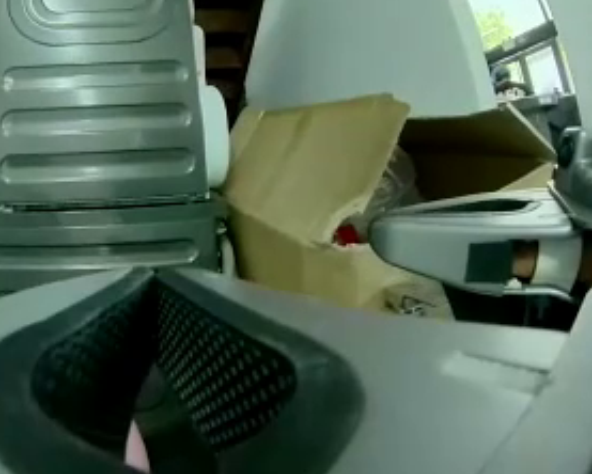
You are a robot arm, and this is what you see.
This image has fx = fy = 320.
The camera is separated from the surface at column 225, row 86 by 2014 millimetres.
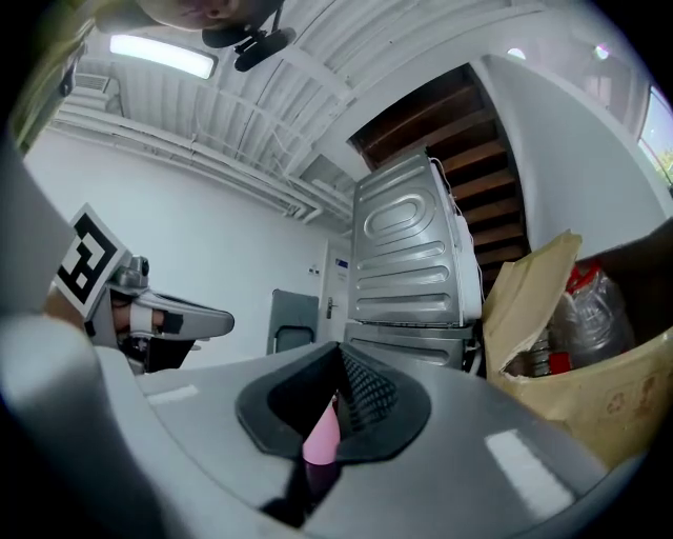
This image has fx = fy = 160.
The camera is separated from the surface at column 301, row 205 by 1971 millimetres.
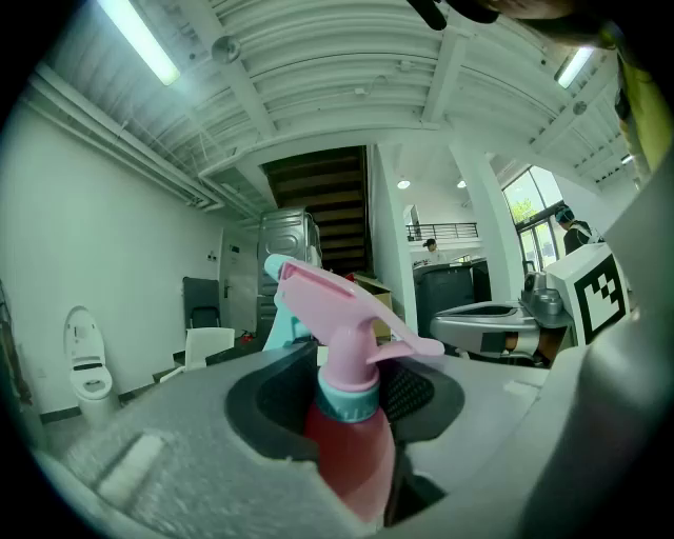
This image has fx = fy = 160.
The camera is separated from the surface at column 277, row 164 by 1677 millimetres.
